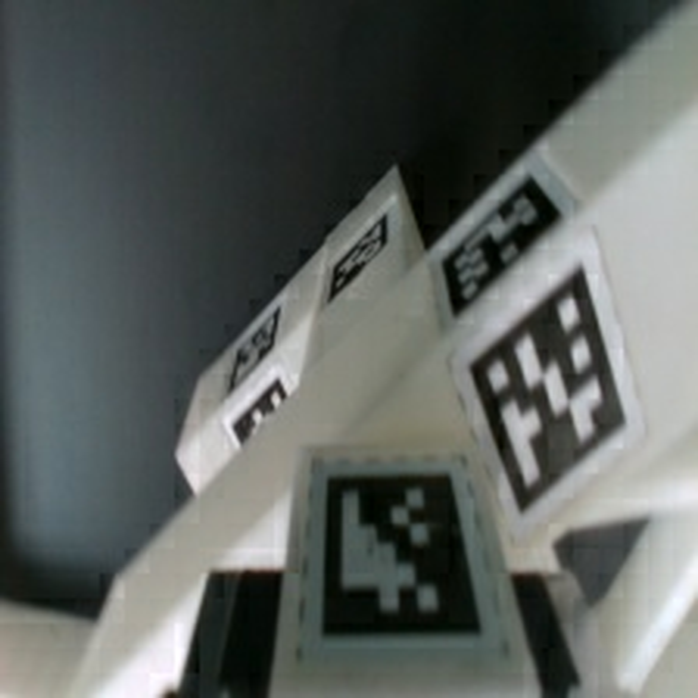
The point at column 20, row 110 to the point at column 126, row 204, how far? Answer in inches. I get 1.4 inches.
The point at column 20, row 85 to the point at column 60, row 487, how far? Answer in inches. I get 3.6 inches.
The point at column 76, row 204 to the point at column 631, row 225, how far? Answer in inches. I get 6.5 inches.
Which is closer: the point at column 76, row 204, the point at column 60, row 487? The nearer one is the point at column 76, row 204.
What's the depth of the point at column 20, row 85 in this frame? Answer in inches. Estimated at 6.3 inches.
